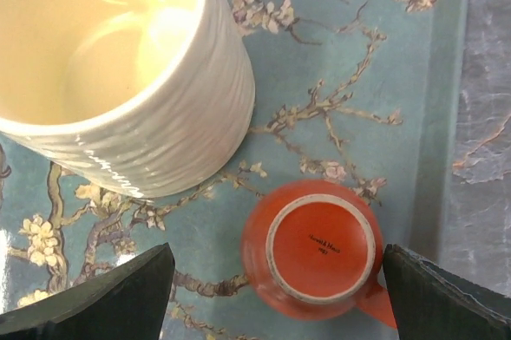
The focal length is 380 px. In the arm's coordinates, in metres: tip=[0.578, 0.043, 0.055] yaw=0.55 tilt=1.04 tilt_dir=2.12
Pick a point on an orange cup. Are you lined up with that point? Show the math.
Orange cup: at (311, 236)
Spot straight below the gripper: (276, 251)
Offset right in the picture ≈ 0.012 m
Offset up in the picture ≈ 0.004 m
Picture right, in the arm's axes = (cos(yaw), sin(yaw)) = (cos(0.55), sin(0.55)) = (0.853, 0.523)
Picture up, in the arm's axes = (-sin(yaw), cos(yaw)) = (-0.523, 0.853)
Move = offset right × picture right + offset up × picture up = 0.012 × (0.853, 0.523) + 0.004 × (-0.523, 0.853) = (0.008, 0.010) m
Goal = tip + move = (0.578, 0.043) + (0.008, 0.010) = (0.586, 0.053) m
Distance to move = √(0.008² + 0.010²) = 0.013 m
Lined up (within 0.02 m)? 0.013 < 0.02, so yes
